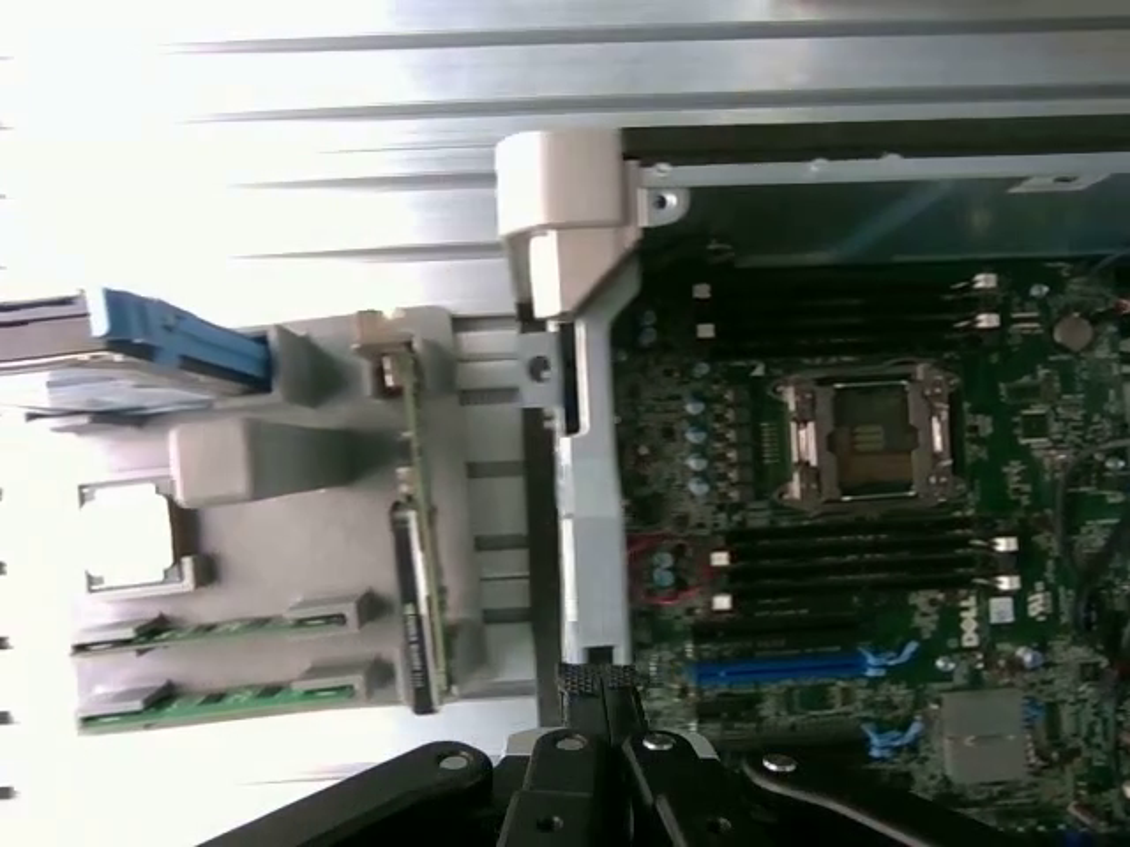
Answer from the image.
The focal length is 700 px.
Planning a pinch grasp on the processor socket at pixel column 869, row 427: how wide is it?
8.3 centimetres.
